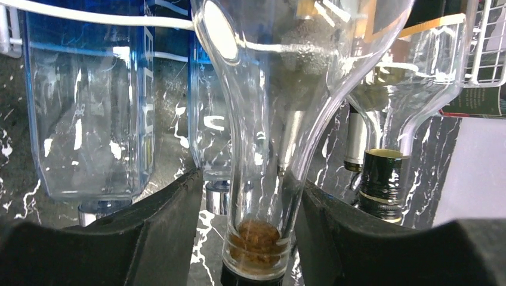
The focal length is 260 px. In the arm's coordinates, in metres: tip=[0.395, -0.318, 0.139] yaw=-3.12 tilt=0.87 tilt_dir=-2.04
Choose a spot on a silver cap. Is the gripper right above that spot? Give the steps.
Silver cap: pixel (216, 187)
Where the gripper would land: (211, 160)
Gap right in the image ≈ 0.011 m
Gap up in the image ≈ -0.027 m
Image right, in the arm's axes = (cos(yaw), sin(yaw)) = (cos(-3.12), sin(-3.12)) = (-1.000, -0.022)
Image up, in the arm's axes = (-sin(yaw), cos(yaw)) = (0.022, -1.000)
Move = gap right * image right + gap up * image up = 0.011 * (-1.000, -0.022) + (-0.027) * (0.022, -1.000) = (-0.012, 0.027) m
Target = tip + move = (0.395, -0.318) + (-0.012, 0.027) = (0.383, -0.291) m
Distance to move = sqrt((-0.012)^2 + 0.027^2) = 0.030 m
Lined up (within 0.02 m)? 0.030 >= 0.02, so no
